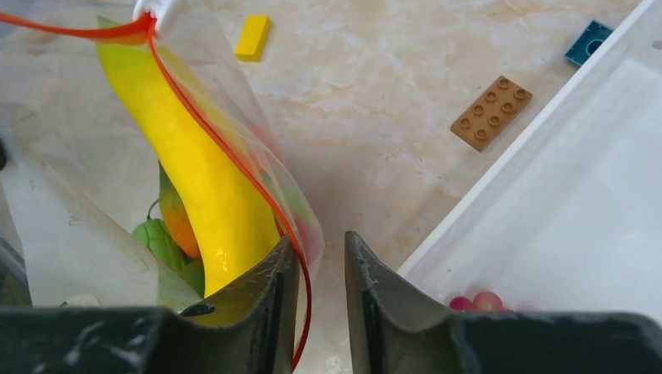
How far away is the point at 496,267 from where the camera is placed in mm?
267

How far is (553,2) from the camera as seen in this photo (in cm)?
33.0

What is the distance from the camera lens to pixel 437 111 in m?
0.32

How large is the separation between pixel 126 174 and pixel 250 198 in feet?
0.93

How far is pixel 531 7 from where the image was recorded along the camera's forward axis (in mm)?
333

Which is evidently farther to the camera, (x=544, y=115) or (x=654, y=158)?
(x=654, y=158)

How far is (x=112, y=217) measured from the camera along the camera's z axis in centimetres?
35.6

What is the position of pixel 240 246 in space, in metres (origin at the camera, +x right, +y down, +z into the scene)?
(-0.036, 0.023, 0.144)

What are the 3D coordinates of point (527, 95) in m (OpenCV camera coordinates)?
(0.159, -0.075, 0.293)

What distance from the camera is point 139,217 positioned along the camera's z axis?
348 mm

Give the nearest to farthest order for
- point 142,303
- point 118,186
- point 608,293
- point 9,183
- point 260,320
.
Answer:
point 260,320
point 9,183
point 142,303
point 608,293
point 118,186

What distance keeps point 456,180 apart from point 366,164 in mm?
76

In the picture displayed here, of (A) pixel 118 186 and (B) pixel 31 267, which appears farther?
(A) pixel 118 186

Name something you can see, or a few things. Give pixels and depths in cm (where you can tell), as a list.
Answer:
- zipper (300, 262)
- blue block (592, 40)
- yellow block (253, 35): 37.7 cm
- banana (194, 178): 14.2 cm

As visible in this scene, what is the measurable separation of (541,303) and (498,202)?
78mm

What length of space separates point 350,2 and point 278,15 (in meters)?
0.08

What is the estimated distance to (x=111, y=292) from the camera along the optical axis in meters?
0.16

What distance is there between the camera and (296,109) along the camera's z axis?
351 mm
